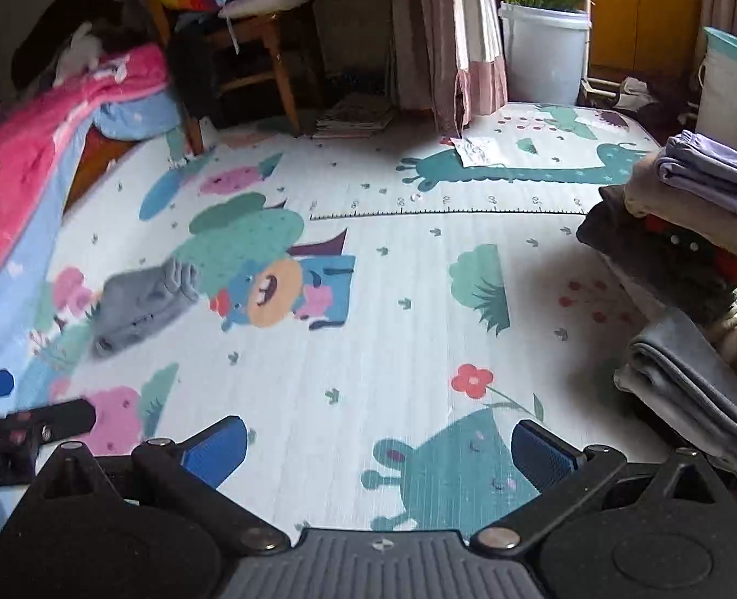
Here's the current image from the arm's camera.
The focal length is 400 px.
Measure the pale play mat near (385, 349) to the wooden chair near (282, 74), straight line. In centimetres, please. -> 94.2
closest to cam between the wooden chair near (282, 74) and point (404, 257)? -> point (404, 257)
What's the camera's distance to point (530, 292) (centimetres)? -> 65.1
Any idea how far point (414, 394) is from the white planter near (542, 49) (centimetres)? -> 122.8
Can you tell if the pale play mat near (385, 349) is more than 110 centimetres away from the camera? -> No.
